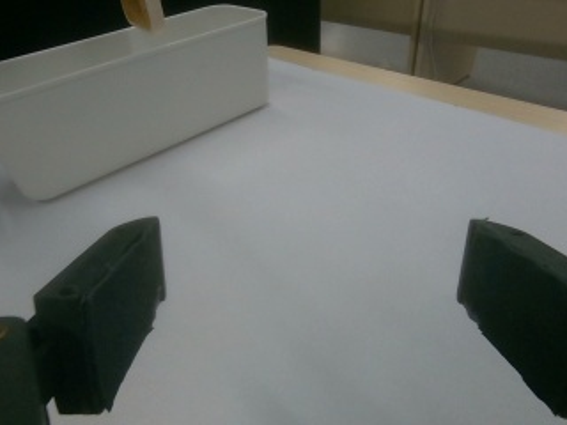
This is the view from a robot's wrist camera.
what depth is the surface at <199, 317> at 8.8 in
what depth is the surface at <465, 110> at 15.4 in
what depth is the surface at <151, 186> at 12.9 in
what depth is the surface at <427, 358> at 7.6 in
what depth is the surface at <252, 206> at 11.8 in
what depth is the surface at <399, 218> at 10.8 in
